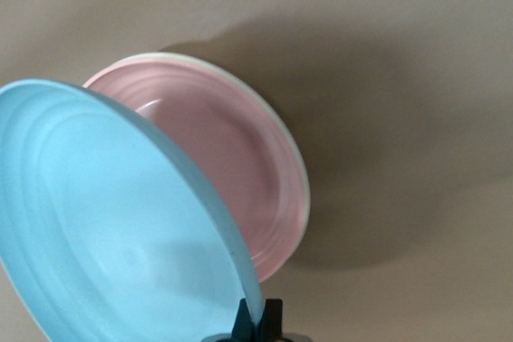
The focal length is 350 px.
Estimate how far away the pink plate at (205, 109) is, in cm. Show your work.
Actual size ≈ 16.6 cm
Edges: (140, 54), (302, 235)
Size in the image = √((302 − 140)² + (235 − 54)²) = 243 px
Depth = focal length × actual size ÷ size in the image = 350 × 16.6 ÷ 243 = 23.9 cm
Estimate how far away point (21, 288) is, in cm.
20.3
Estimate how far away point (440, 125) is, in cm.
22.5
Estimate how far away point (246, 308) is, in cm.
14.5
